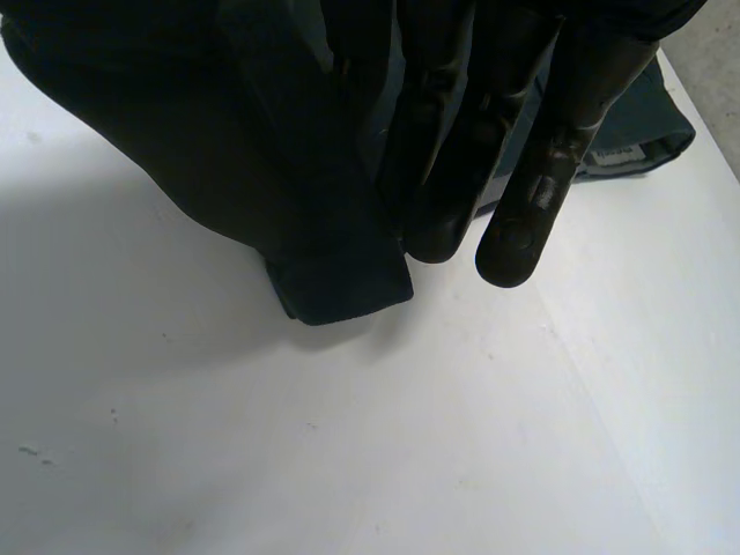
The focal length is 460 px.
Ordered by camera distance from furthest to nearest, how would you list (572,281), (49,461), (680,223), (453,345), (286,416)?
(680,223) → (572,281) → (453,345) → (286,416) → (49,461)

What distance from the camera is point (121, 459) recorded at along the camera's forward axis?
10.9 centimetres

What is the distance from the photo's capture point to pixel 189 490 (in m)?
0.113

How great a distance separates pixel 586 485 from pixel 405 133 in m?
0.170

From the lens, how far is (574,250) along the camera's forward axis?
258 millimetres

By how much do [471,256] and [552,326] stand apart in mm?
57

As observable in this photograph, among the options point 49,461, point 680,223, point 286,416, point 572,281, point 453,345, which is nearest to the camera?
point 49,461

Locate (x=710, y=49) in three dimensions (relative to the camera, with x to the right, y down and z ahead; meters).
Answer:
(0.433, -0.282, 0.568)

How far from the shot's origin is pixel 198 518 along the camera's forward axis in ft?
0.369

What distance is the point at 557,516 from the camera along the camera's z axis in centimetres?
18.1

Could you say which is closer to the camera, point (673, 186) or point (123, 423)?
point (123, 423)

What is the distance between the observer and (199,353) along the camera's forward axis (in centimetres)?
12.6

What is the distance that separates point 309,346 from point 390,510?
57 mm

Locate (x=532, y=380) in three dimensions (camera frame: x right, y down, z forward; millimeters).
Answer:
(73, 47, 199)

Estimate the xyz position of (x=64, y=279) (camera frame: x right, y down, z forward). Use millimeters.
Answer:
(-77, 1, 115)

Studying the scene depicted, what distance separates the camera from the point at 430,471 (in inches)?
6.07

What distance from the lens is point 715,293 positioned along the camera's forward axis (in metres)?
0.367

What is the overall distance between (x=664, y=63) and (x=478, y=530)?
2.177ft

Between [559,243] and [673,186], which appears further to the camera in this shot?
[673,186]

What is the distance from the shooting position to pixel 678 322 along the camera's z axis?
1.000 feet

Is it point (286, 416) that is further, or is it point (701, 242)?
point (701, 242)

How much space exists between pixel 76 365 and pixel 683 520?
0.281 m
